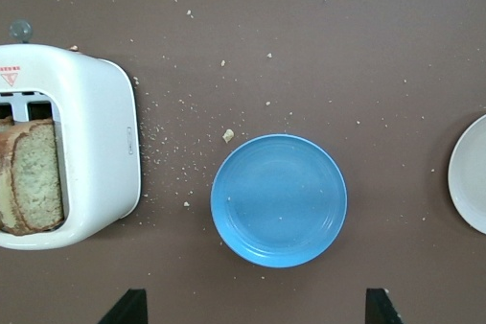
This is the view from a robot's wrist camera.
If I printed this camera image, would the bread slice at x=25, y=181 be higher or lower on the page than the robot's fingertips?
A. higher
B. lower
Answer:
A.
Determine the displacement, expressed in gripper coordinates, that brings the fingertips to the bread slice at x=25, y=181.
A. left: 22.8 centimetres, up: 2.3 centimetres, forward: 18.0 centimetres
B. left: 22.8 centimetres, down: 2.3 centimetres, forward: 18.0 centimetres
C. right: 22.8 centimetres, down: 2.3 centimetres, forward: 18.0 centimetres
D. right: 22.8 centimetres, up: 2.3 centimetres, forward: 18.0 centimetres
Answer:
A.
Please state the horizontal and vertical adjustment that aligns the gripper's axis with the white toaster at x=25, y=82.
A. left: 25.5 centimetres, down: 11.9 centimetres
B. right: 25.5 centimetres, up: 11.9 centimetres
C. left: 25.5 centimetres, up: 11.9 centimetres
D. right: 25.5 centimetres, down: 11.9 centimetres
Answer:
C.
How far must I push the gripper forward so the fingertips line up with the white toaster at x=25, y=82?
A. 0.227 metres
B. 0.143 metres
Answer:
A.
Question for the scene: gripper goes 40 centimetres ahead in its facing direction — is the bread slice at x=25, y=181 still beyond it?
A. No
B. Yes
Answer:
A.
